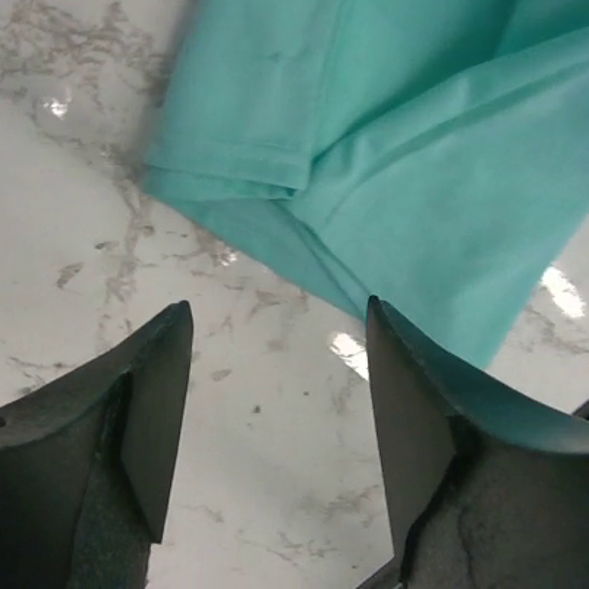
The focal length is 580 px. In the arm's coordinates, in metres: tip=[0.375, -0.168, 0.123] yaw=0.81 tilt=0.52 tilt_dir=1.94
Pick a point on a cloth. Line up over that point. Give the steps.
Cloth: pixel (412, 79)
Spot straight below the gripper: (223, 195)
Error right in the image: about 0.084 m
Error up in the image: about 0.041 m
Image right, in the arm's axes = (cos(yaw), sin(yaw)) = (cos(0.81), sin(0.81)) = (0.689, 0.724)
Image up, in the arm's axes = (-sin(yaw), cos(yaw)) = (-0.724, 0.689)
Move = error right * image right + error up * image up = 0.084 * (0.689, 0.724) + 0.041 * (-0.724, 0.689) = (0.028, 0.089) m
Goal = tip + move = (0.375, -0.168) + (0.028, 0.089) = (0.403, -0.079) m
Distance to move = sqrt(0.028^2 + 0.089^2) = 0.093 m
Lined up already (within 0.02 m)? 0.093 >= 0.02, so no
